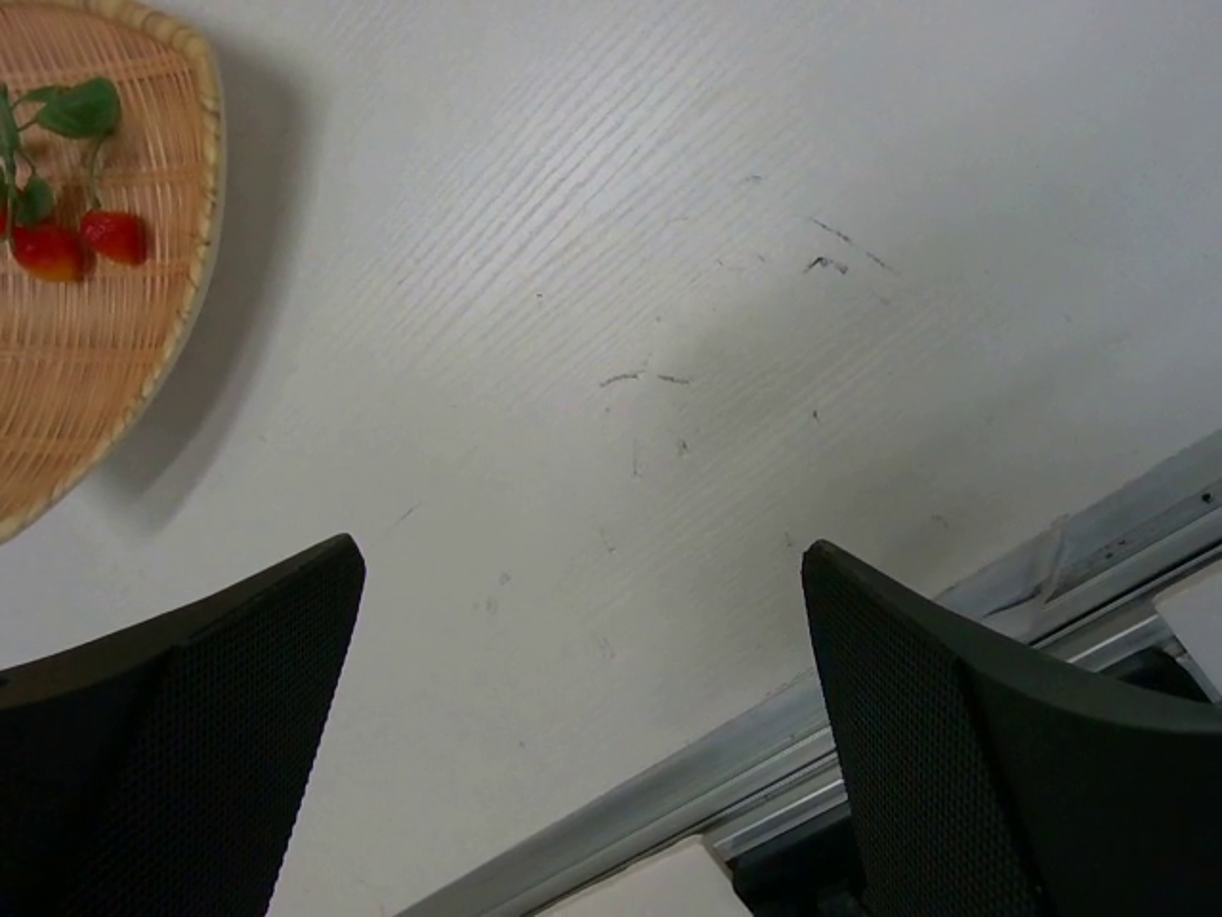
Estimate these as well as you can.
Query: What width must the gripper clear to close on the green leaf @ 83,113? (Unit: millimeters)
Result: roughly 20 millimeters
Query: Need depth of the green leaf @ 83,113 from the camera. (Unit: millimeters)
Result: roughly 295 millimeters
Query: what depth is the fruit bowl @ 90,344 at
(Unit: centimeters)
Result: roughly 33.0 centimeters
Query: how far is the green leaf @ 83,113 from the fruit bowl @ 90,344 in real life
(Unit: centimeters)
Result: roughly 9.6 centimeters
